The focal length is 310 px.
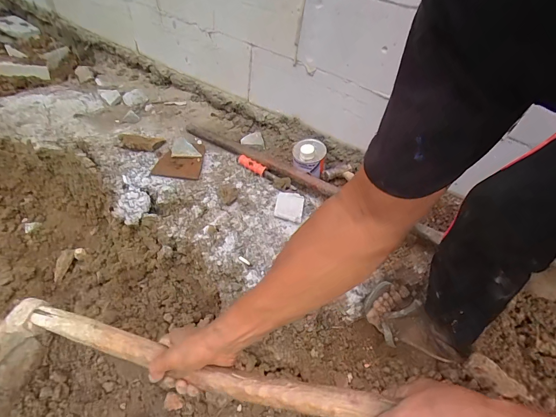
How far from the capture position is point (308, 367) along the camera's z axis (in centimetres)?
65.4

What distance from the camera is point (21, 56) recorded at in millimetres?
1213

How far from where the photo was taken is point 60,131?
943 millimetres

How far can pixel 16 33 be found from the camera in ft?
4.467

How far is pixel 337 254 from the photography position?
0.342m

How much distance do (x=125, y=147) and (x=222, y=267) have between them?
0.472m

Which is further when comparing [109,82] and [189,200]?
[109,82]

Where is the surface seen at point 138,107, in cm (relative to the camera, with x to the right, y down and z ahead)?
(-47.7, -34.4, 107.1)

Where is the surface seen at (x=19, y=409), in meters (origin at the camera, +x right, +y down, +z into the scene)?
(-0.540, 0.420, 0.655)

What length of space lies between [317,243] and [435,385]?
0.188 meters

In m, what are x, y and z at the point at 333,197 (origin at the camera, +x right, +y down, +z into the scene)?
(0.061, -0.012, 0.348)

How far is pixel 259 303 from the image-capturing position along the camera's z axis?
382 millimetres

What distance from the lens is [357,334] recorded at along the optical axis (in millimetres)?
712

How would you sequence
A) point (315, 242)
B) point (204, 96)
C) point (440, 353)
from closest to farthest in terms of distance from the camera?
point (315, 242) < point (440, 353) < point (204, 96)

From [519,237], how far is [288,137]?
2.367 feet

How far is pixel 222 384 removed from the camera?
416mm

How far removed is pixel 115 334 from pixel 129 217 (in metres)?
0.343

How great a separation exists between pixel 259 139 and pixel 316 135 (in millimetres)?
182

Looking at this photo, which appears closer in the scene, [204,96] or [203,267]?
[203,267]

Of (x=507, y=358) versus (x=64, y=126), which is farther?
(x=64, y=126)

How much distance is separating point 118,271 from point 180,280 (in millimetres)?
138

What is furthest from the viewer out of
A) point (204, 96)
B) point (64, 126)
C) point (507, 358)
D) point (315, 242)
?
point (204, 96)

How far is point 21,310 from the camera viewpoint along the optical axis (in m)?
0.547
